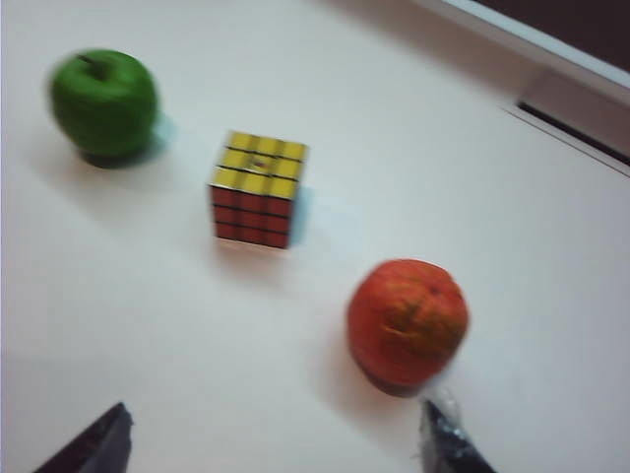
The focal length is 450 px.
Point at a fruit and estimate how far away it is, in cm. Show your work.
Pixel: (103, 96)
Edges: (103, 50), (103, 156)
Apparent size = 156 - 50 = 106 px
Real size ≈ 8.4 cm
Depth = focal length × real size / apparent size = 450 × 8.4 / 106 = 35.7 cm
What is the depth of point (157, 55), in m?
0.534
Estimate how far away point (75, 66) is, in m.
0.350
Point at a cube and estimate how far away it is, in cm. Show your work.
Pixel: (254, 177)
Edges: (243, 241), (262, 137)
Apparent size = √((262 - 243)² + (241 - 137)²) = 106 px
Real size ≈ 8.2 cm
Depth = focal length × real size / apparent size = 450 × 8.2 / 106 = 34.8 cm
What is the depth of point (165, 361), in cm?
28.8
